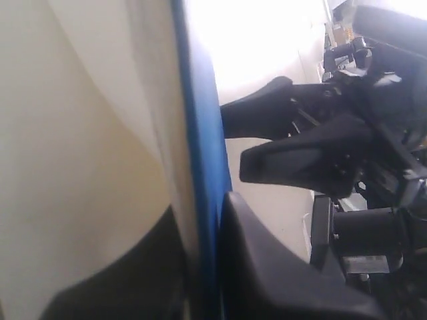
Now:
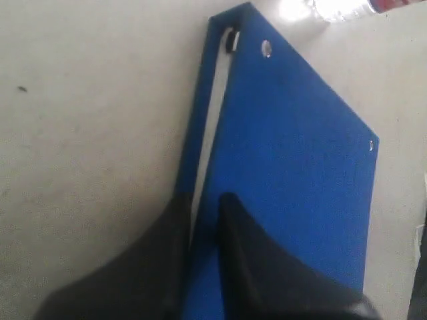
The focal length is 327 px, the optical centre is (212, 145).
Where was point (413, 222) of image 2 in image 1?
[298, 210]
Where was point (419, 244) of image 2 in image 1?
[308, 236]
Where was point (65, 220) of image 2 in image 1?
out of view
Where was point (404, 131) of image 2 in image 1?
hidden
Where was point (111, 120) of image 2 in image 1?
out of view
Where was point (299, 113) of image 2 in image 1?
out of view
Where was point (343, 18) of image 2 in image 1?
out of view
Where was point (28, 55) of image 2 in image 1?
out of view
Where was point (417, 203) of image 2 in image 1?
[299, 194]
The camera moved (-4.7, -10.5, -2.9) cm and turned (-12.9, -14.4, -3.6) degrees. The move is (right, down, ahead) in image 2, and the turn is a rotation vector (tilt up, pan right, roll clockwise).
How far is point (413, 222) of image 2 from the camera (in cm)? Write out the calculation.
Match in image 1: (298, 210)
Lens distortion: small
With the camera's turn undone = (298, 210) rotated by (12.9, 14.4, 3.6) degrees = (389, 146)
Parallax in y = 146 - 222 = -76 px
Pixels from centre = 146 - 145 = 1 px
Depth = (focal length * move down - pixels from centre * move ahead) / parallax = (327 * (-10.5) - 1 * (-2.9)) / (-76) = (-3433.5 - (-2.9)) / (-76) = -3430.6 / (-76) = 45.1 cm
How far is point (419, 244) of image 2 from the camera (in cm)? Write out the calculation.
Match in image 1: (308, 236)
Lens distortion: small
With the camera's turn undone = (308, 236) rotated by (12.9, 14.4, 3.6) degrees = (396, 174)
Parallax in y = 174 - 244 = -70 px
Pixels from centre = 174 - 145 = 29 px
Depth = (focal length * move down - pixels from centre * move ahead) / parallax = (327 * (-10.5) - 29 * (-2.9)) / (-70) = (-3433.5 - (-84.1)) / (-70) = -3349.4 / (-70) = 47.8 cm
